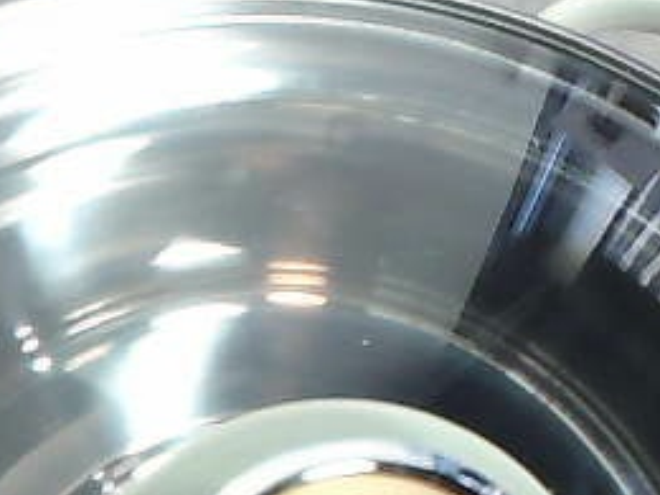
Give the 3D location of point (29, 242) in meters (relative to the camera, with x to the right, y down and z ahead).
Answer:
(-0.054, -0.001, 0.212)

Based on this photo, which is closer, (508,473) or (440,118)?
(508,473)

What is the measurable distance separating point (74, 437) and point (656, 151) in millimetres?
126

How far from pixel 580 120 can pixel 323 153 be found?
0.048 metres

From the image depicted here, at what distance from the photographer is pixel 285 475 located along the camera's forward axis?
117mm

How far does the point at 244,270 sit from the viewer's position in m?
0.232

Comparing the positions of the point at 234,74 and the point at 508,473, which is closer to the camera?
the point at 508,473

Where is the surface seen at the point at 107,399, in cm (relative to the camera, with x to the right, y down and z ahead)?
(-4.5, 3.1, 23.3)

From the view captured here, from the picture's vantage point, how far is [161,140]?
21.3 centimetres

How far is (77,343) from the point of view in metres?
0.227

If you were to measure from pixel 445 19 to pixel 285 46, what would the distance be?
3.0 cm

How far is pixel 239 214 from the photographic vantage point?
0.735 feet

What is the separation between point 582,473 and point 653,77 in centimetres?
8.3

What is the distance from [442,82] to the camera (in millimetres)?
214

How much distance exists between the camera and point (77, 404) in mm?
231

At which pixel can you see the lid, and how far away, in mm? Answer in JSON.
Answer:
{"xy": [290, 349], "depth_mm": 238}

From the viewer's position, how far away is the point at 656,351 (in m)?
0.223
